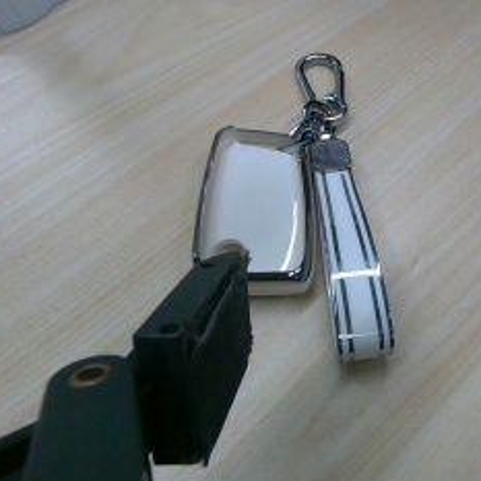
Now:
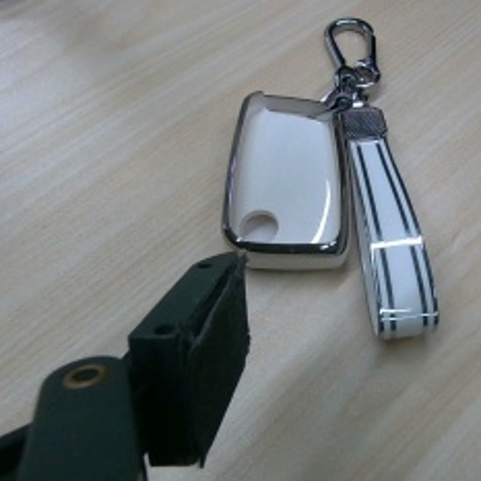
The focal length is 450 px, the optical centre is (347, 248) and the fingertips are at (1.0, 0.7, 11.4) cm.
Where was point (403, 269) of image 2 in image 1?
[361, 297]
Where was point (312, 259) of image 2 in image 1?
[279, 285]
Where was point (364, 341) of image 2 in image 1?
[327, 364]
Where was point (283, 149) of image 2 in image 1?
[252, 181]
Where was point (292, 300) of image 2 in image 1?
[259, 324]
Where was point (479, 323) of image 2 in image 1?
[437, 344]
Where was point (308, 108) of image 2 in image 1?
[277, 141]
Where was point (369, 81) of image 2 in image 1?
[336, 114]
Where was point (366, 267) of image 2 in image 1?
[329, 293]
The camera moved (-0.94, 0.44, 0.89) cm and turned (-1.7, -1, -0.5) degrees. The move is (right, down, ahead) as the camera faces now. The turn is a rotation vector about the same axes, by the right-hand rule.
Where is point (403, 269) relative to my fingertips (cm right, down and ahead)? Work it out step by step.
Same point in image 1: (361, 297)
Lens distortion: small
Without the rotation = (361, 297) rotated by (1.7, 1, 0.5) degrees = (368, 284)
Parallax in x = 368 − 403 = -35 px
Pixels from centre = 368 − 347 = 21 px
Depth = (focal length × move right − pixels from centre × move ahead) / parallax = (450 × (-0.94) − 21 × 0.89) / (-35) = (-423 − 18.69) / (-35) = -441.69 / (-35) = 12.6 cm
Right of the camera = (x − centre x) × depth / focal length = (403 − 347) × 12.6 / 450 = 1.6 cm
Down from the camera = (y − centre y) × depth / focal length = (269 − 248) × 12.6 / 450 = 0.6 cm
From the fingertips = (right, down, depth) − fingertips = (1.6, 0.6, 12.6) − (1.0, 0.7, 11.4) = (0.6, -0.1, 1.2) cm
Would closing now pinch that exact spot? maybe
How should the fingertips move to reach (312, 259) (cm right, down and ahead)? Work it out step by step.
Same point in image 1: (279, 285)
Lens distortion: small
Without the rotation = (279, 285) rotated by (1.7, 1, 0.5) degrees = (287, 271)
Parallax in x = 287 − 312 = -25 px
Pixels from centre = 287 − 347 = -60 px
Depth = (focal length × move right − pixels from centre × move ahead) / parallax = (450 × (-0.94) − (-60) × 0.89) / (-25) = (-423 − (-53.4)) / (-25) = -369.6 / (-25) = 14.8 cm
Right of the camera = (x − centre x) × depth / focal length = (312 − 347) × 14.8 / 450 = -1.2 cm
Down from the camera = (y − centre y) × depth / focal length = (259 − 248) × 14.8 / 450 = 0.4 cm
From the fingertips = (right, down, depth) − fingertips = (-1.2, 0.4, 14.8) − (1.0, 0.7, 11.4) = (-2.2, -0.3, 3.4) cm
Would closing now pinch that exact spot? no
